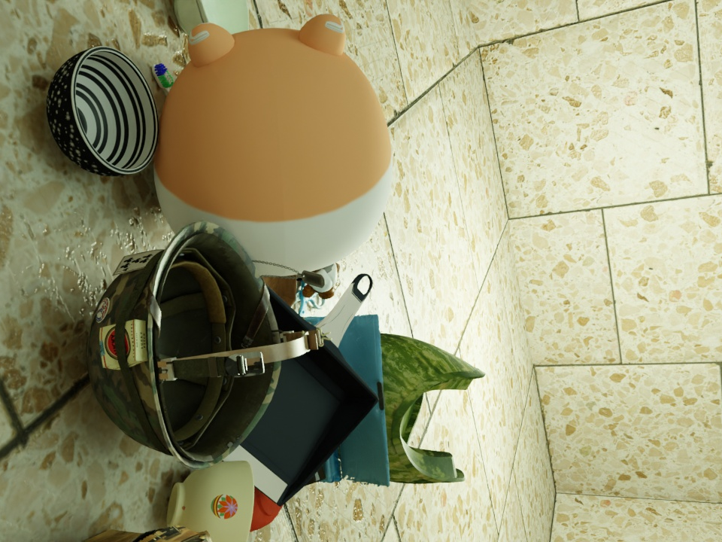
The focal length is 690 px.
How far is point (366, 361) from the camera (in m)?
0.936
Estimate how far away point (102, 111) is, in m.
0.635
